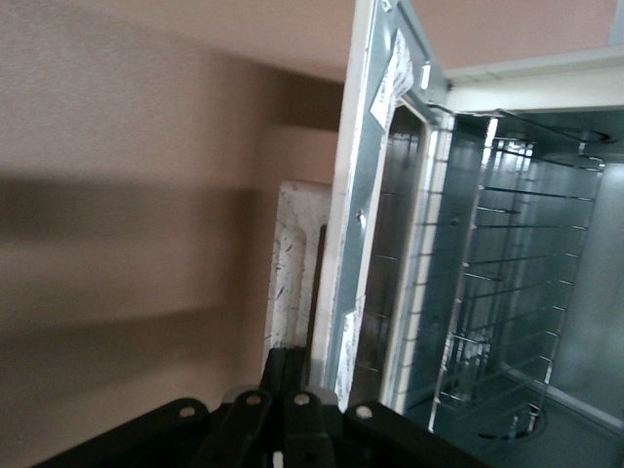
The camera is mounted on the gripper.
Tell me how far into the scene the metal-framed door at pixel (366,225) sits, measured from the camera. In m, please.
0.145 m
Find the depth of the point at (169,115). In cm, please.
19.2 cm
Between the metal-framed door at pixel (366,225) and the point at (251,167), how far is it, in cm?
10.7 cm
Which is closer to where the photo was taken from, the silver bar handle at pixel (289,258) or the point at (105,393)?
the silver bar handle at pixel (289,258)
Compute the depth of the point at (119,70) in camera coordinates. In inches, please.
6.8 in
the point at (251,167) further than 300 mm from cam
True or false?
false
